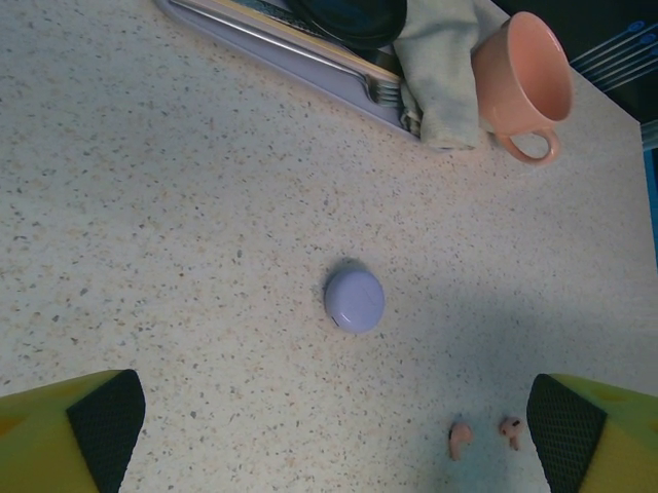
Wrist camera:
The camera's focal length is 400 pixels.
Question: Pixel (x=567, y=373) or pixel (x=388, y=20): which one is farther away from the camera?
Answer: pixel (x=567, y=373)

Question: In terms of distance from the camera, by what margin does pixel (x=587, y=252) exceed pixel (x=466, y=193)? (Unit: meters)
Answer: 0.119 m

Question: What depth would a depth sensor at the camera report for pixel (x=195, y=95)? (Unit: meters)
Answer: 0.279 m

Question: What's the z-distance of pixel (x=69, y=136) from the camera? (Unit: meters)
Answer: 0.233 m

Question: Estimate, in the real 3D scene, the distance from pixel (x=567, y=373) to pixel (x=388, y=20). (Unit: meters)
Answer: 0.445 m

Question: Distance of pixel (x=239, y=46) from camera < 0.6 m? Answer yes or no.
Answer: yes

